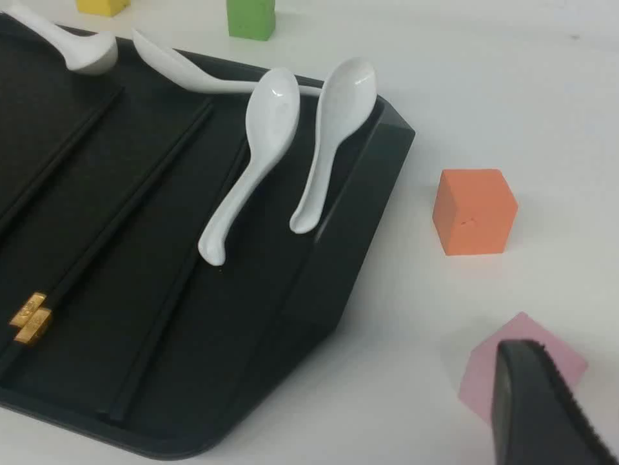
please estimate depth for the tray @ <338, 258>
Somewhere near 294mm.

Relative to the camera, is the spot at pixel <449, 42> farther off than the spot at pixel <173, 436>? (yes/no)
Yes.

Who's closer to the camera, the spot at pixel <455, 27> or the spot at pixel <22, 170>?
It looks like the spot at pixel <22, 170> is nearer.

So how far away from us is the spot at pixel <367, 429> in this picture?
I'd say 255mm.

